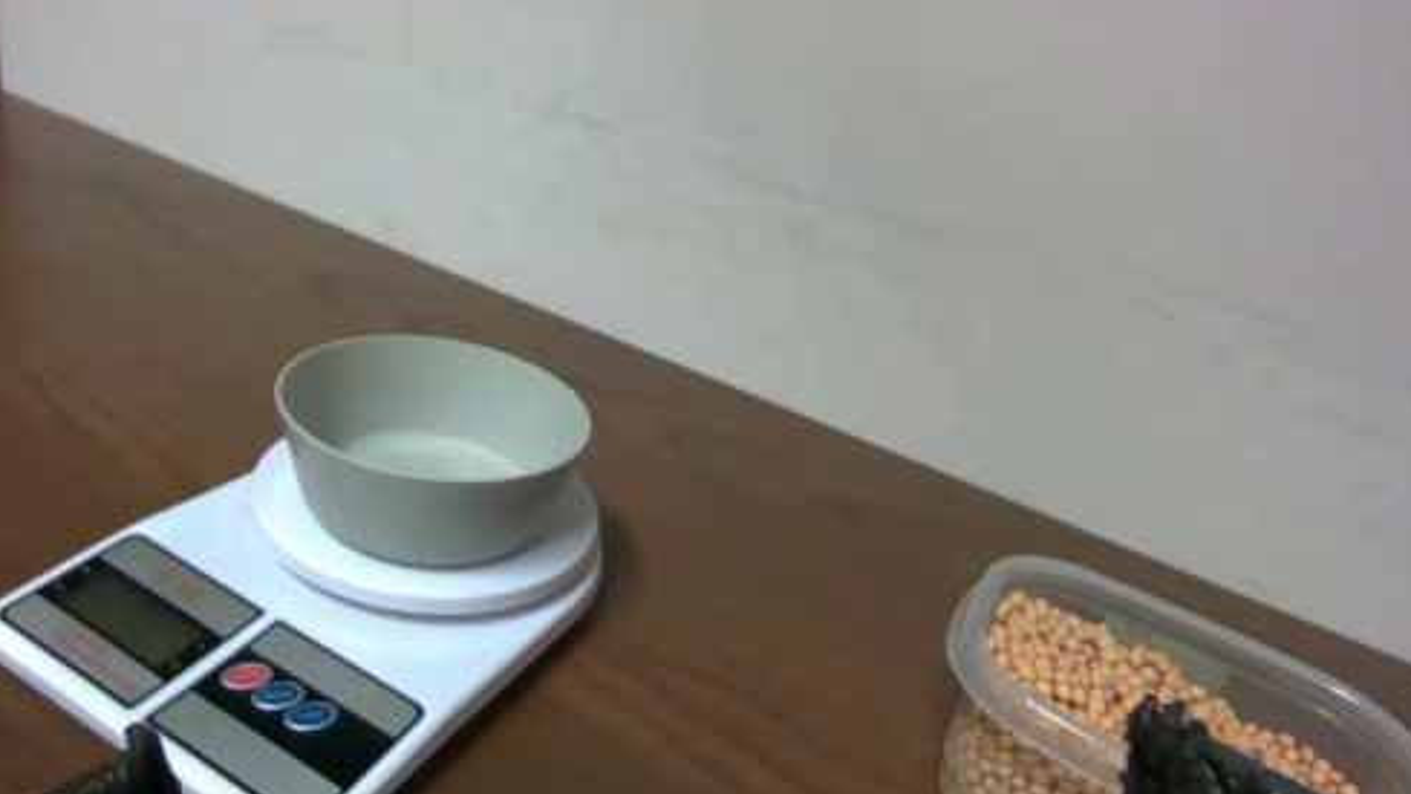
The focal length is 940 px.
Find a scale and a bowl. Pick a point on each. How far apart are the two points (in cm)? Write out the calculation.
Scale: at (307, 656), depth ≈ 32.1 cm
Bowl: at (434, 431), depth ≈ 41.5 cm
Offset in the image plane ≈ 8.6 cm
Depth offset = 41.5 - 32.1 = 9.4 cm
Distance = √(offset in the image plane² + depth offset²) = √(8.6² + 9.4²) = 12.7 cm
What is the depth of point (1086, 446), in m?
0.586
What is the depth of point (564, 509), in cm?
39.5
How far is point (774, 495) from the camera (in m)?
0.533
